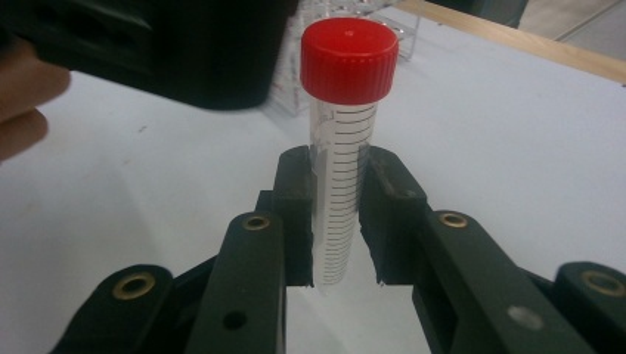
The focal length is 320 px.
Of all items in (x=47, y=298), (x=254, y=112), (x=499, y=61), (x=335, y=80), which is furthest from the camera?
(x=499, y=61)

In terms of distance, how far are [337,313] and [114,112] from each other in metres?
0.269

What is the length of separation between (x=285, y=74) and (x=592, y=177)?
23.8 centimetres

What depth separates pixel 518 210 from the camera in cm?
20.8

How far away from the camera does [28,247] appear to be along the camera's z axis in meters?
0.202

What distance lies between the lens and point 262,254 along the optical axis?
6.0 cm

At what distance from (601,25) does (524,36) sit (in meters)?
2.217

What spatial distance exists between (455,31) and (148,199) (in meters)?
0.384

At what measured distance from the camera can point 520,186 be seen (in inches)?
8.73

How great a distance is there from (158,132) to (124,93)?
0.082 m

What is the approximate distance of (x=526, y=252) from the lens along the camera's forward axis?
188 mm

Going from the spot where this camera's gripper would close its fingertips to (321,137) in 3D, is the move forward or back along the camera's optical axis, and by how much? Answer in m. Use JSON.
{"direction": "back", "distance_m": 0.042}

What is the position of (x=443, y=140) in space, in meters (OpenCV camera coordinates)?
(0.105, -0.029, 0.256)

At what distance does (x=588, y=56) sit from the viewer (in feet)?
1.221

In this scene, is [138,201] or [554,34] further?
[554,34]

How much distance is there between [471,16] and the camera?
0.458 metres

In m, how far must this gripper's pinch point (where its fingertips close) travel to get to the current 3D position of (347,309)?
0.086

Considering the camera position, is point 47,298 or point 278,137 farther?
point 278,137

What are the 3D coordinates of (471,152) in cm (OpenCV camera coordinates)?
(12.2, -1.9, 24.5)

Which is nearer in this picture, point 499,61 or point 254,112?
point 254,112

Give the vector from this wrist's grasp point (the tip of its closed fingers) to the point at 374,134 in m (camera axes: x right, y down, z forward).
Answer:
(0.042, -0.041, 0.151)

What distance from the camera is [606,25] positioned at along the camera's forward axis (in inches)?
75.47

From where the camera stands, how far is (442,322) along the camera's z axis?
0.215 feet

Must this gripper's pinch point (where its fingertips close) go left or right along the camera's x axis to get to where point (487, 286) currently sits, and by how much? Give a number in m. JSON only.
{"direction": "right", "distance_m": 0.020}

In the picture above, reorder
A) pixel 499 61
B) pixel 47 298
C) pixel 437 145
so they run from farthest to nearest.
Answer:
pixel 499 61 → pixel 437 145 → pixel 47 298

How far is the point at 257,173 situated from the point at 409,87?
0.172m

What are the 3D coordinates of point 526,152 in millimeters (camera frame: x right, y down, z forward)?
(163, -19, 243)
